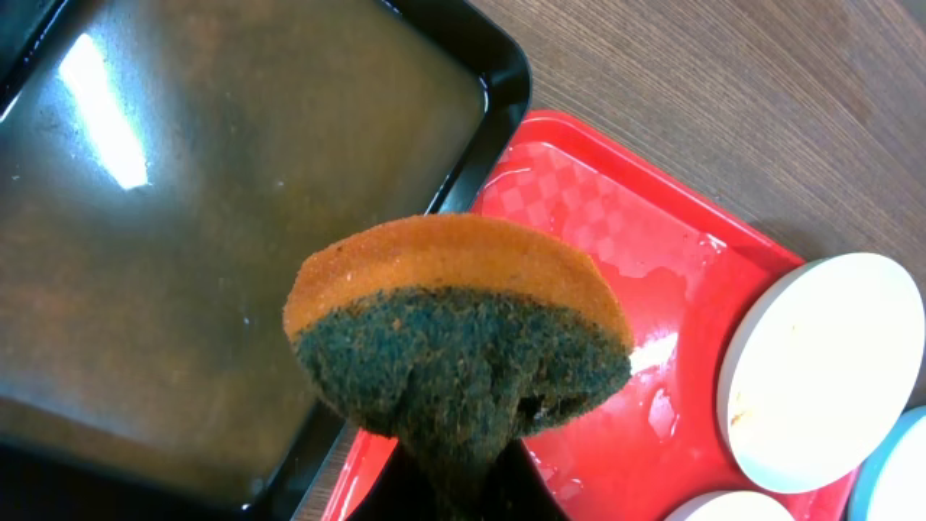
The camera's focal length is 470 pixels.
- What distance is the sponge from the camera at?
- 6.6 centimetres, roughly.
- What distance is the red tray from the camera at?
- 31.4 centimetres, roughly.
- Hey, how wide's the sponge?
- The sponge: about 4.5 centimetres.
